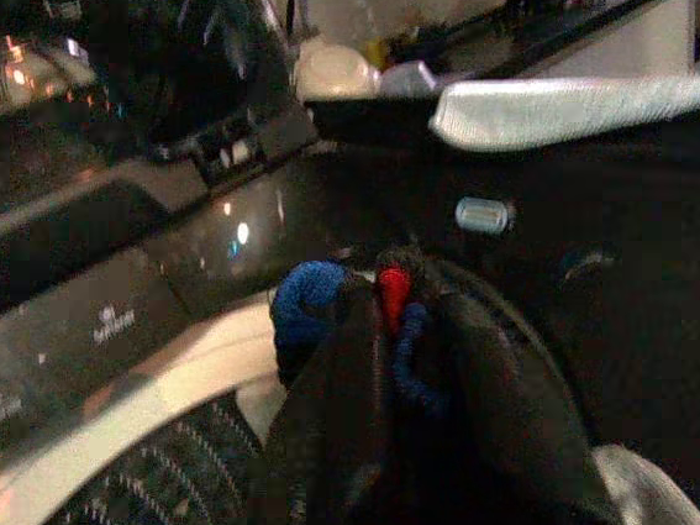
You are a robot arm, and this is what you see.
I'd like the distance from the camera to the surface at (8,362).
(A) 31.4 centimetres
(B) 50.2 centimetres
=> A
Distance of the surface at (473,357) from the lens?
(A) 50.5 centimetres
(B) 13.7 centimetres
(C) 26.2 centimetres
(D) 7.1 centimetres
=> D
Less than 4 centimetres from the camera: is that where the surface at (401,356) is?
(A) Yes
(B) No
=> B
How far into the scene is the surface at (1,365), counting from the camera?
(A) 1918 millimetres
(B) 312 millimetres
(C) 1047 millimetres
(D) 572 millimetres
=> B
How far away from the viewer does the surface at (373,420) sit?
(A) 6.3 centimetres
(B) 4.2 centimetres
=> A
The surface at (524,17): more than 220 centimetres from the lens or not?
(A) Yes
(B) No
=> B
